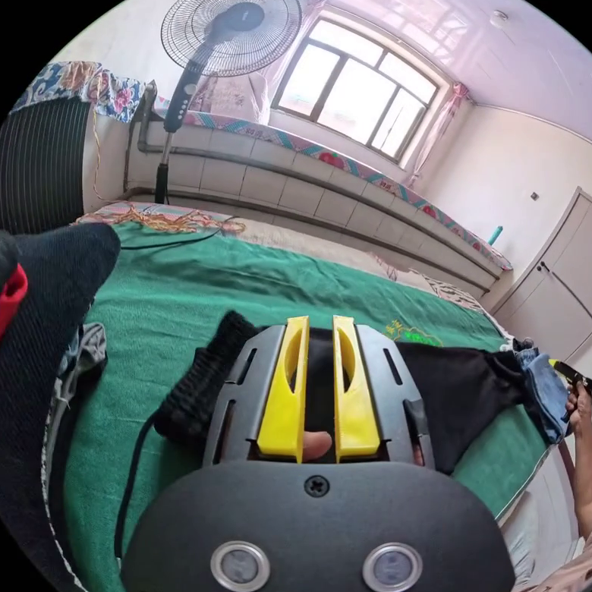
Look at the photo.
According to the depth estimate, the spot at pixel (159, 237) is 59cm from the camera.
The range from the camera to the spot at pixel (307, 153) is 126cm.
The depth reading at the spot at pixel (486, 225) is 256cm.
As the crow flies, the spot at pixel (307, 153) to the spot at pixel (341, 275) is 101cm.
